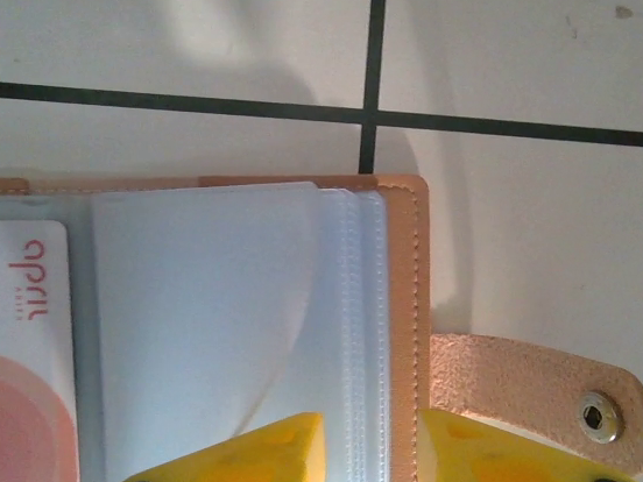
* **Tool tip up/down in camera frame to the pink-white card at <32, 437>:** Down.
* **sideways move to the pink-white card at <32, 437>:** Left 8.4 cm.
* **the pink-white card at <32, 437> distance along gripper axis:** 1.5 cm.
